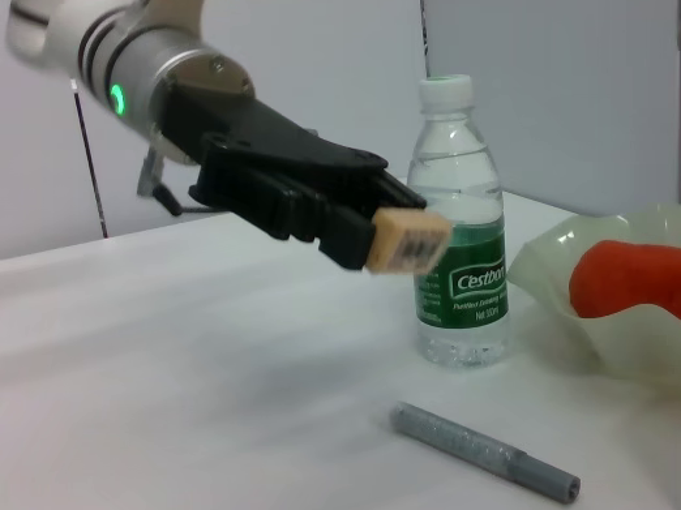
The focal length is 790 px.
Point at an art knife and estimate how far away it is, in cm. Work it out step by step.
Position in the image: (485, 454)
Endpoints: (478, 467), (491, 438)
Span in pixels = √((491 − 478)² + (467 − 438)²) = 32 px
True span ≈ 1.5 cm
Distance = focal length × true span / span in pixels = 790 × 1.5 / 32 = 37.0 cm
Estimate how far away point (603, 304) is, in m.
0.477
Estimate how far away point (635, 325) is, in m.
0.415
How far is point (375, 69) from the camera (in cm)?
96.3
